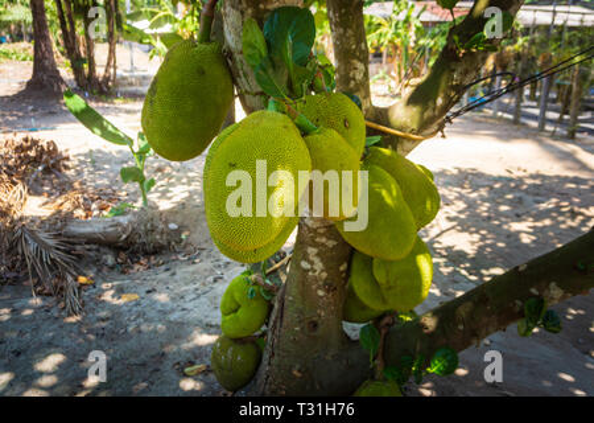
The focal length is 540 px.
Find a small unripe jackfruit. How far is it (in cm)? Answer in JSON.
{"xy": [188, 101], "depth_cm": 155.2}
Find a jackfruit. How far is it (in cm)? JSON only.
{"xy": [254, 181], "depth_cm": 129.0}
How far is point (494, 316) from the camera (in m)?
2.105
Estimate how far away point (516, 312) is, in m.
2.052
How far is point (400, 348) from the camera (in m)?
2.312
